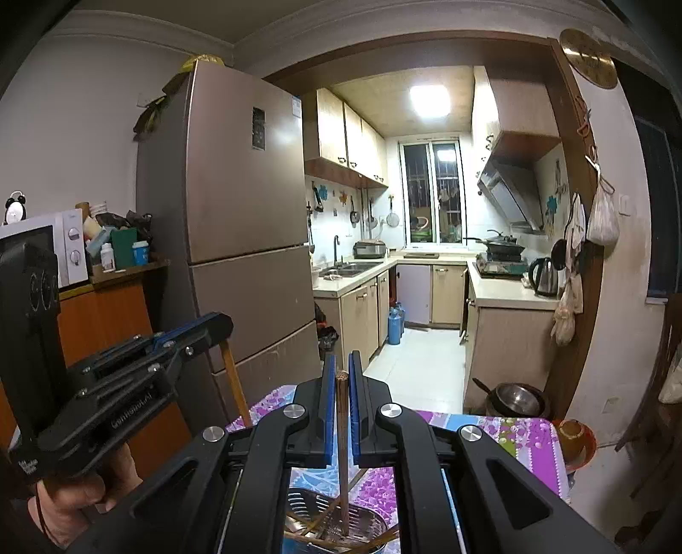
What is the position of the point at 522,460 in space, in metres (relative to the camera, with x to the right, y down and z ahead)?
(0.365, 0.340, 0.344)

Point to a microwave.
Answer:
(51, 243)

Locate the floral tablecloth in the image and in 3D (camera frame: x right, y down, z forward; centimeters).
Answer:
(503, 431), at (37.0, 31.7, 44.5)

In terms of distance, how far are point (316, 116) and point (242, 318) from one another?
148.1 cm

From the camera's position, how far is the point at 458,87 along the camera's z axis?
58.22 inches

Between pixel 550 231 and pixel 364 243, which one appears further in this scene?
pixel 364 243

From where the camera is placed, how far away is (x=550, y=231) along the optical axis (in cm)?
126.3

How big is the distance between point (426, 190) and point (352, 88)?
5.646 ft

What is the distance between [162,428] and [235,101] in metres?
1.23

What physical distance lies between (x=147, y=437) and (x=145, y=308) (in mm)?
502

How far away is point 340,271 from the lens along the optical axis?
2180 mm

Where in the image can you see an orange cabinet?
[98, 315]

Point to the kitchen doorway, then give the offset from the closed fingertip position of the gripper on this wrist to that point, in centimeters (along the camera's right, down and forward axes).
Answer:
(426, 298), offset (94.4, 5.3, 261.6)

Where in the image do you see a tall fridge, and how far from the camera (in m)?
(239,239), 0.791 m

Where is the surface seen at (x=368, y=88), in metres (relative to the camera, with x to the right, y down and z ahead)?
(0.236, -1.636, 1.652)

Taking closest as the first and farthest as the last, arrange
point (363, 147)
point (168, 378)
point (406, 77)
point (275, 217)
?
point (168, 378) < point (275, 217) < point (406, 77) < point (363, 147)

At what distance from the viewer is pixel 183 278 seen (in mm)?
707

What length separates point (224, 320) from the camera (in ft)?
0.53

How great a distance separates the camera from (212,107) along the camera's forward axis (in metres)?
0.61

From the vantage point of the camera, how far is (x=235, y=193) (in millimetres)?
753

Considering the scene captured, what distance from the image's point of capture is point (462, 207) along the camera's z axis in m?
2.85

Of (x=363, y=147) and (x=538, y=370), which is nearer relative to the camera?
(x=538, y=370)
